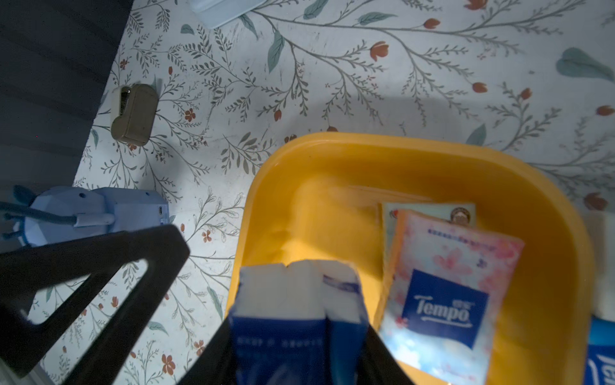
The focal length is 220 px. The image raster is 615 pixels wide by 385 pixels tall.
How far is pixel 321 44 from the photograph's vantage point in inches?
7.83

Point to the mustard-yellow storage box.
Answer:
(365, 146)

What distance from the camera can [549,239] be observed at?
95 millimetres

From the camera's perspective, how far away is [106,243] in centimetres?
7.1

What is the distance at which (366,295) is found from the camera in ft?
0.557

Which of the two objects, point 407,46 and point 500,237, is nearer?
point 500,237

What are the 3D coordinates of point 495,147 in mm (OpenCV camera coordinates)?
(142, -28, 154)

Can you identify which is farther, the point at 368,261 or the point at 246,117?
the point at 246,117

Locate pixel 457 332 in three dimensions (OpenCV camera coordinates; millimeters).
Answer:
(78, 66, 106)

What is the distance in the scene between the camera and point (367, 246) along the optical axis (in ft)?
0.565

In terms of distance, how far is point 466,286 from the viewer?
0.105 metres

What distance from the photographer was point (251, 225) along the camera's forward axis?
0.453ft

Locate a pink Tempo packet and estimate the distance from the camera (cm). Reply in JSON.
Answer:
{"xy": [445, 292], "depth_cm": 10.8}

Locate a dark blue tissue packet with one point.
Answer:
[293,300]

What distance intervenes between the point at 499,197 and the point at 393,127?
0.086 m

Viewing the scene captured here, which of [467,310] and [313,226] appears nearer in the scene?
[467,310]

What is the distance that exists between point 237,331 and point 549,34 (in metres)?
0.255

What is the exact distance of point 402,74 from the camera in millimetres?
176

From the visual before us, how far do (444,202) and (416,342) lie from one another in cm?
8.1

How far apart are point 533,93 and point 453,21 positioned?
76 millimetres
